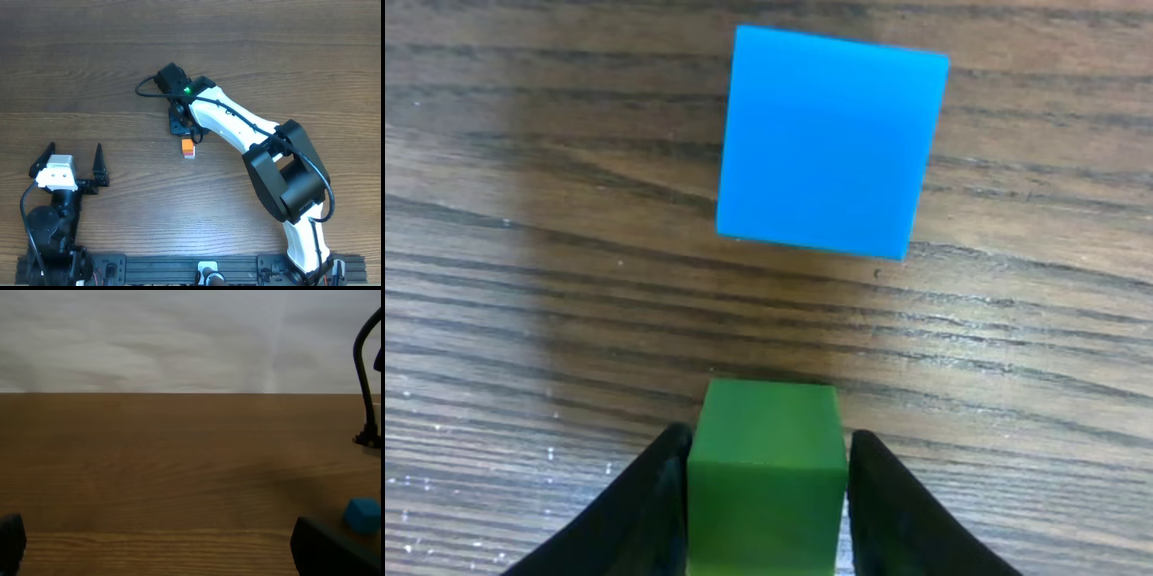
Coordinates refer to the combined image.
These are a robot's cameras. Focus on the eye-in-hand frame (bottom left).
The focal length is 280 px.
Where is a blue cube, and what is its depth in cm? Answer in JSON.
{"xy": [363, 515], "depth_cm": 29.8}
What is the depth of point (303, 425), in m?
0.516
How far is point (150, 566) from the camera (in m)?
0.273
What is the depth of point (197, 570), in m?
0.269
